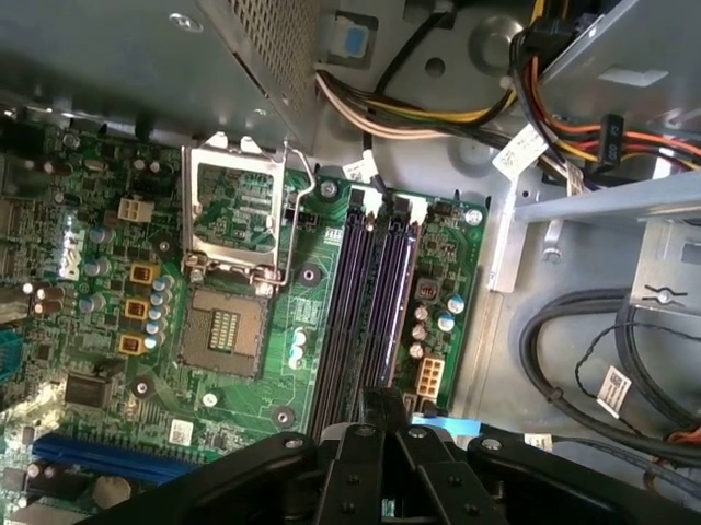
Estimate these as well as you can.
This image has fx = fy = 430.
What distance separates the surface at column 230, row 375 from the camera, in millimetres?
About 221 millimetres from the camera.
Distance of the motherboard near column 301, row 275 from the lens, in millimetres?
Estimated at 218 millimetres.
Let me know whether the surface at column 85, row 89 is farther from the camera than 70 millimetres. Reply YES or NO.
YES
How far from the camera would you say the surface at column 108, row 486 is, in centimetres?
Close to 22.3 centimetres.
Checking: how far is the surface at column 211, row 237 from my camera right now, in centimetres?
It's roughly 21.8 centimetres from the lens.
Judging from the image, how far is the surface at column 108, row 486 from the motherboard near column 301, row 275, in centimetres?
The distance is about 15.0 centimetres.
